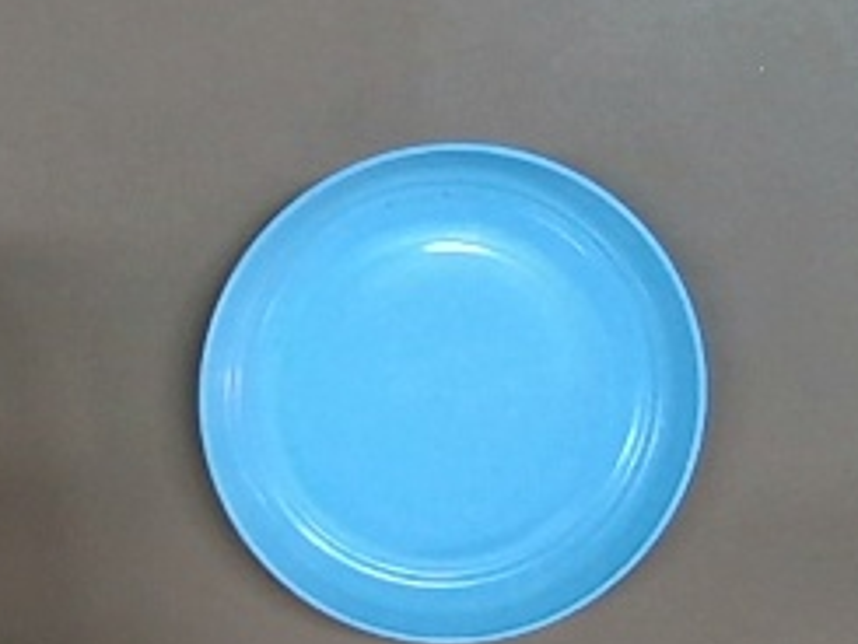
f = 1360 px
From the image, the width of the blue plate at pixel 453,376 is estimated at 19.9 centimeters.
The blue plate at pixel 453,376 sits 54.6 centimeters from the camera.
